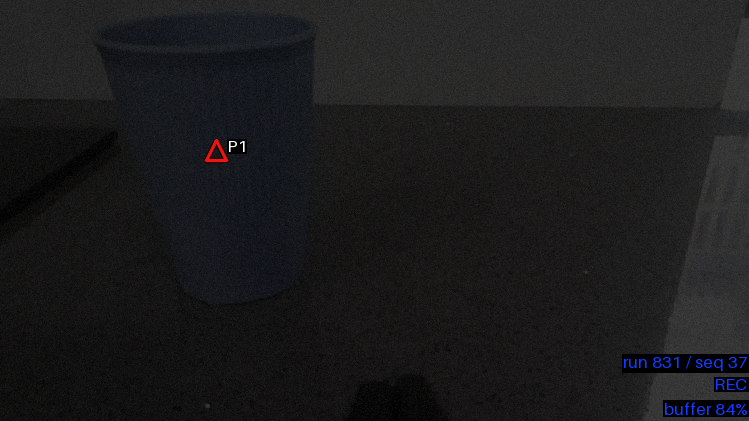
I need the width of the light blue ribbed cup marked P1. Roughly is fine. 68 millimeters
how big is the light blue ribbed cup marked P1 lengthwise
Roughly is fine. 125 millimeters
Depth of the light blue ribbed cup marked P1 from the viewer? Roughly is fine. 231 millimeters
